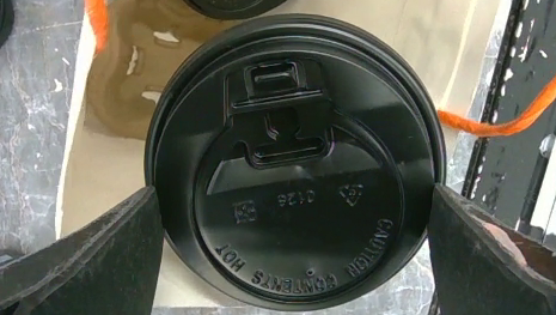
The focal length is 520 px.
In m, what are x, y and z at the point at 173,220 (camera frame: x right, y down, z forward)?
(-0.029, 0.018, 0.147)

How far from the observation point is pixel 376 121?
13.7 cm

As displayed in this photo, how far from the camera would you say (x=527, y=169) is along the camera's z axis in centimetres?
38.6

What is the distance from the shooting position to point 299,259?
0.489 ft

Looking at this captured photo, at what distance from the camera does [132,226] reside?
117 millimetres

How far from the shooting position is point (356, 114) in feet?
0.449

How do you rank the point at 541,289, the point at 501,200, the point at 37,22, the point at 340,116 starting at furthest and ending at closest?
the point at 37,22 > the point at 501,200 > the point at 340,116 > the point at 541,289

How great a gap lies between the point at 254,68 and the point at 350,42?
2.7 cm

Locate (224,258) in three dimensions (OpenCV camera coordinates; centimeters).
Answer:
(-1.5, 2.8, 14.9)

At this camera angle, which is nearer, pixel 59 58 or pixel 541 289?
pixel 541 289

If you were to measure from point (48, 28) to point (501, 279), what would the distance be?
17.73 inches

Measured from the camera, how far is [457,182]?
15.69 inches

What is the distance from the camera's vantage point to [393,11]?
26.4cm

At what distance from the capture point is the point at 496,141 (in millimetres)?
387

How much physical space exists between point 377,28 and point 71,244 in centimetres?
20.6

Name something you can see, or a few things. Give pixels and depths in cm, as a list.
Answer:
- lidded black coffee cup (295, 161): 14.1 cm

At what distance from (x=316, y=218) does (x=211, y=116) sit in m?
0.041

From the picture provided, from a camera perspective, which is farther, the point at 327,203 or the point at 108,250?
the point at 327,203
